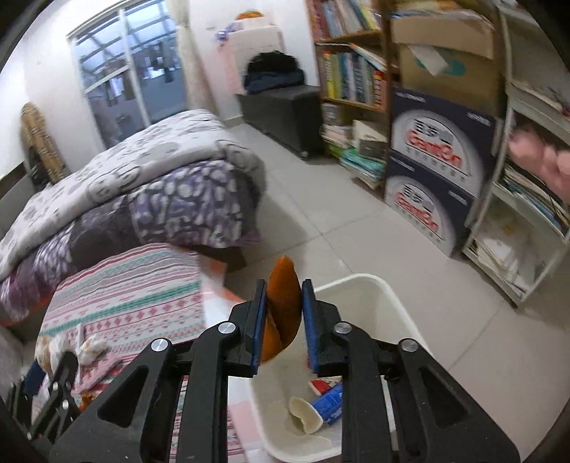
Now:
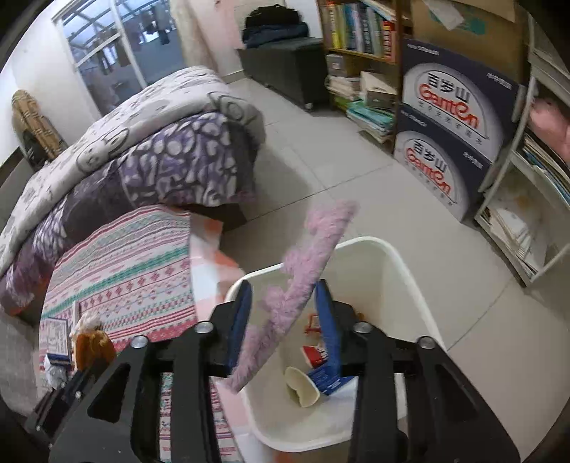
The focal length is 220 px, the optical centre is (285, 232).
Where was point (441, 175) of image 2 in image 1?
[429, 215]
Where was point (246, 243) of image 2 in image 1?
[246, 285]
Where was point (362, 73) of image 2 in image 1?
[355, 122]
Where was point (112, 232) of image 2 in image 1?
[120, 264]
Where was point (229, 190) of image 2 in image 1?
[235, 234]
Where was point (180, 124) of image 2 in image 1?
[190, 168]
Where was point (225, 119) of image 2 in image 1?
[232, 167]
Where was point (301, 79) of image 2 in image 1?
[298, 128]
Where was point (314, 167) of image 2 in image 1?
[310, 214]
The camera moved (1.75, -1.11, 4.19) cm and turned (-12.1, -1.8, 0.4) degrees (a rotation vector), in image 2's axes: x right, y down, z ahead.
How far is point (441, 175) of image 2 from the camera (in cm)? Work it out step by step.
In image 1: (429, 215)
Lens distortion: too large to triangulate
Depth by eye: about 53.8 cm
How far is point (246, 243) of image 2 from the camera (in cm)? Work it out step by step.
In image 1: (246, 285)
Lens distortion: small
Corrected for the turn = (246, 285) rotated by (12.1, 1.8, -0.4) degrees = (254, 238)
Shift in x = 254 - 246 = 8 px, too small to triangulate
Depth by eye: about 64.1 cm
